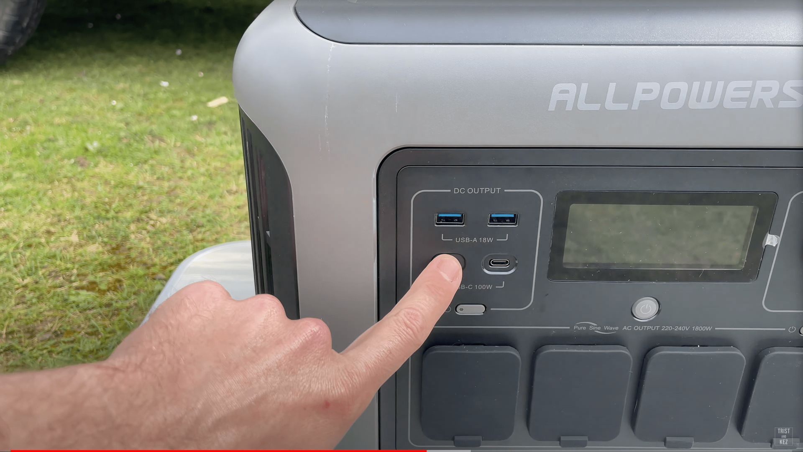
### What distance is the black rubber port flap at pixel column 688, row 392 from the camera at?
about 41.0 centimetres

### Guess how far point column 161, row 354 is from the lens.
about 31.2 centimetres

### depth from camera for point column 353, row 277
about 39.0 centimetres

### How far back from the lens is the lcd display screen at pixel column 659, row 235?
about 38.9 centimetres

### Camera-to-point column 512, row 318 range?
about 40.4 centimetres

